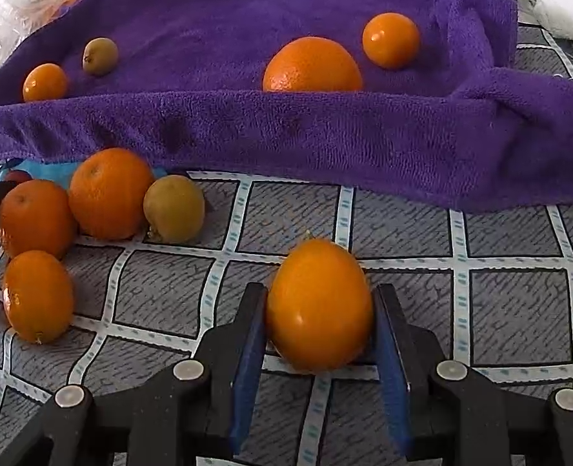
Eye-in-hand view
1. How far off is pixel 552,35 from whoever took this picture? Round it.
About 8 in.
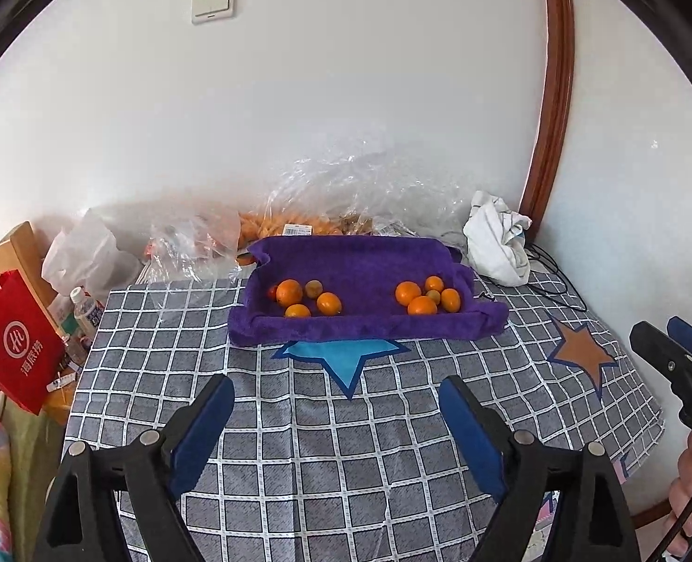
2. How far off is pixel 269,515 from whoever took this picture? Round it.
About 8 in.
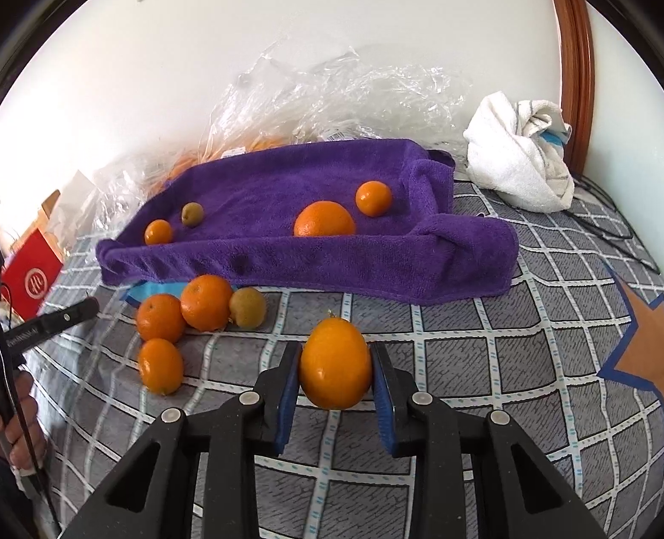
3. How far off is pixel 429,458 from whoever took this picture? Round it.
About 2 in.
